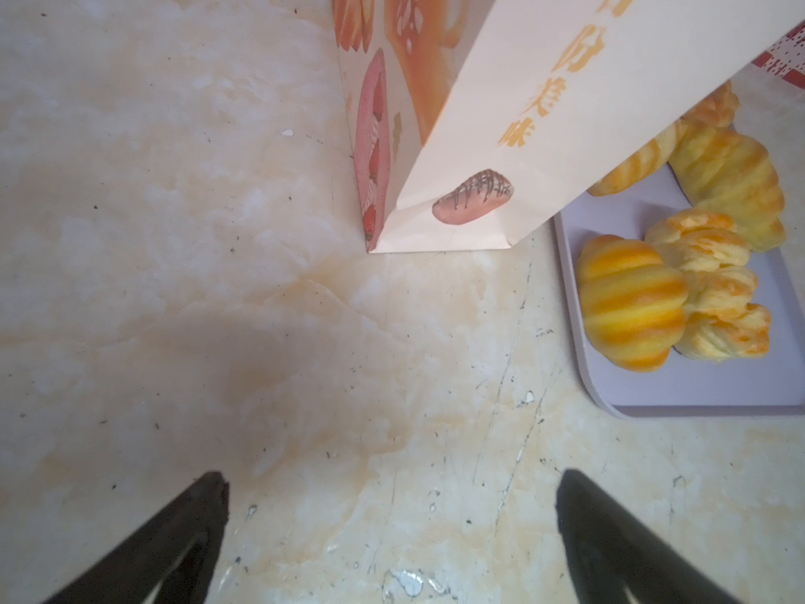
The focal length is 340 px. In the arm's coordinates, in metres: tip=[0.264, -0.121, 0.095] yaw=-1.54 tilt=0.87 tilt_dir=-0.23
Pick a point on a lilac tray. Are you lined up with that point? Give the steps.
Lilac tray: at (778, 384)
Going straight down, the gripper lands at: (337, 468)
Error right in the image ≈ 0.378 m
Error up in the image ≈ 0.051 m
Image right, in the arm's axes = (cos(yaw), sin(yaw)) = (cos(-1.54), sin(-1.54)) = (0.031, -1.000)
Image up, in the arm's axes = (-sin(yaw), cos(yaw)) = (1.000, 0.031)
Move = error right × image right + error up × image up = 0.378 × (0.031, -1.000) + 0.051 × (1.000, 0.031) = (0.063, -0.376) m
Goal = tip + move = (0.264, -0.121) + (0.063, -0.376) = (0.327, -0.497) m
Length of the move = √(0.063² + (-0.376)²) = 0.381 m
Lined up (within 0.02 m)? 0.381 ≥ 0.02, so no
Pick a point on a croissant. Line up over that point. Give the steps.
Croissant: at (631, 290)
Going straight down, the gripper lands at: (337, 468)
Error right in the image ≈ 0.174 m
Error up in the image ≈ 0.094 m
Image right, in the arm's axes = (cos(yaw), sin(yaw)) = (cos(-1.54), sin(-1.54)) = (0.031, -1.000)
Image up, in the arm's axes = (-sin(yaw), cos(yaw)) = (1.000, 0.031)
Move = error right × image right + error up × image up = 0.174 × (0.031, -1.000) + 0.094 × (1.000, 0.031) = (0.099, -0.171) m
Goal = tip + move = (0.264, -0.121) + (0.099, -0.171) = (0.363, -0.292) m
Length of the move = √(0.099² + (-0.171)²) = 0.198 m
Already lined up (within 0.02 m)? 0.198 ≥ 0.02, so no
